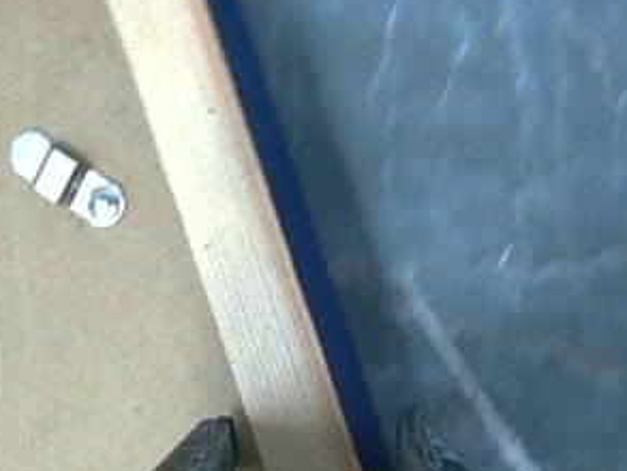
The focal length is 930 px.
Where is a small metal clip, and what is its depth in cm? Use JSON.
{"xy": [65, 180], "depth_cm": 16.4}
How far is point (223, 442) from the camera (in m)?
0.131
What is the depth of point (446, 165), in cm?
14.9
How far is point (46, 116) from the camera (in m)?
0.165
